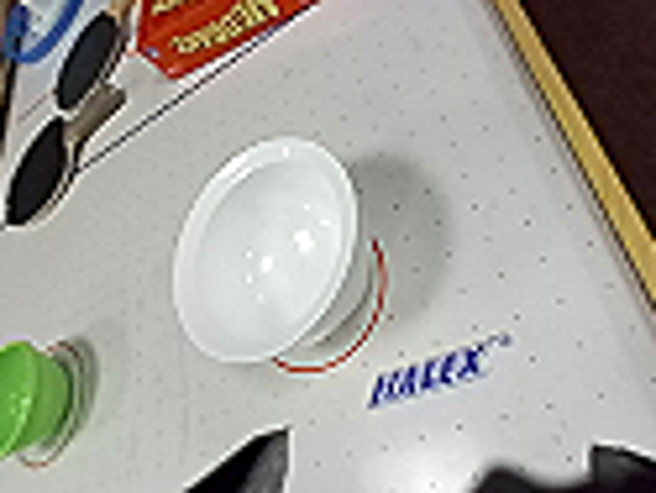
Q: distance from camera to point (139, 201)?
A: around 52 cm
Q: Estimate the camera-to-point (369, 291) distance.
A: around 32 cm
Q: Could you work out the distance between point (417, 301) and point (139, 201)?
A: around 35 cm
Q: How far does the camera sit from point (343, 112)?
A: around 39 cm
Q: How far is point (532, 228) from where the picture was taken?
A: around 27 cm
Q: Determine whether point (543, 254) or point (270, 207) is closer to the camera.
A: point (543, 254)
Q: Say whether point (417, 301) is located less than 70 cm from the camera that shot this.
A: yes
